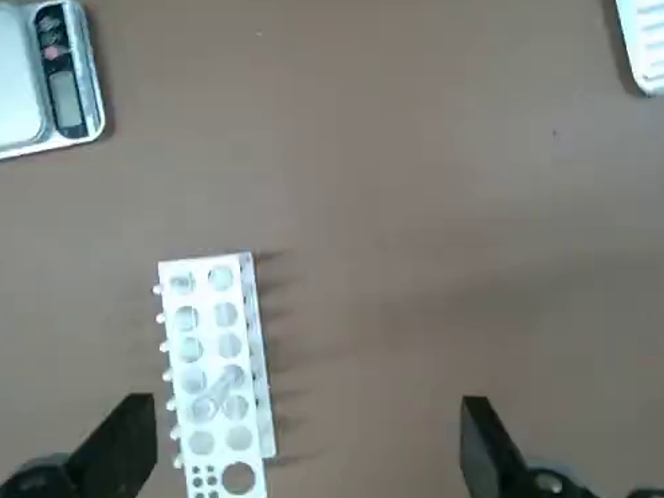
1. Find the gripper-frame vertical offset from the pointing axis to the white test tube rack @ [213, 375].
down 114 millimeters
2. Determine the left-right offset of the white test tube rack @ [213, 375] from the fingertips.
left 109 millimeters
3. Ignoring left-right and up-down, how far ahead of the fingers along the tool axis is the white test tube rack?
295 millimeters
